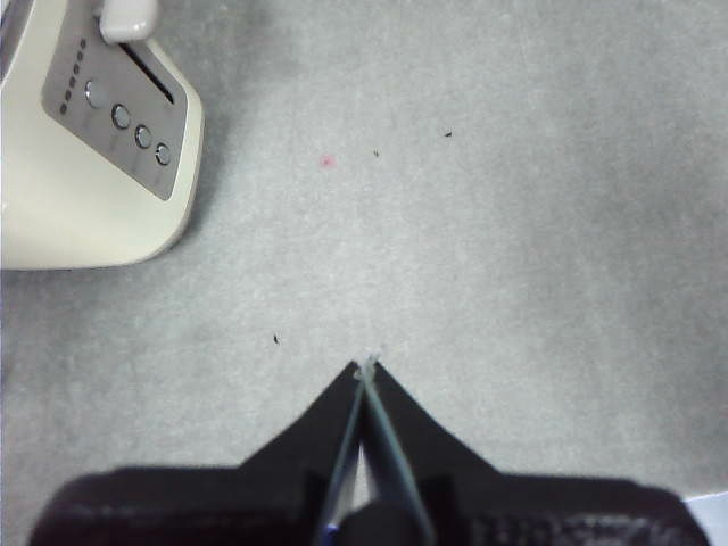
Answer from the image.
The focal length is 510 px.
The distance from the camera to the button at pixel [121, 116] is 28.5 cm.
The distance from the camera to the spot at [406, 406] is 10.3 cm.
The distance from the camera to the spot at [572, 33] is 37.0 cm.
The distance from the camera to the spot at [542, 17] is 37.8 cm.
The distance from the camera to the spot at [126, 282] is 37.6 cm.
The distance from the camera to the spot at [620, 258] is 32.0 cm.
